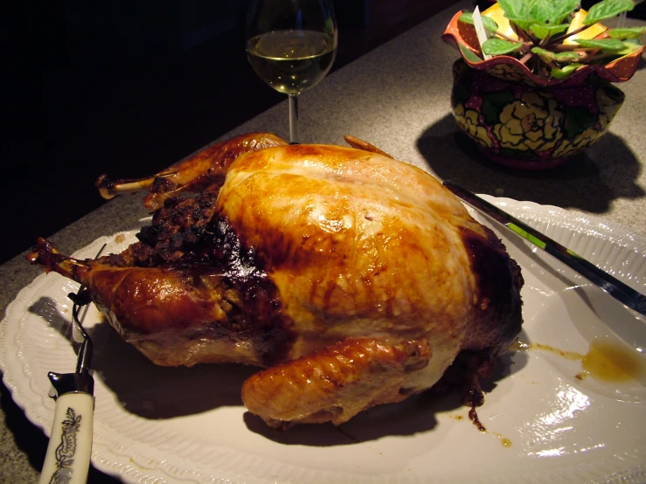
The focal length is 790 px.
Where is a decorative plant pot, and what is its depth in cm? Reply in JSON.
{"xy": [531, 116], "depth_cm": 79.1}
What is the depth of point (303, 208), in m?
0.521
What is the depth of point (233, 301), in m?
0.527
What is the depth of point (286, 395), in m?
0.511
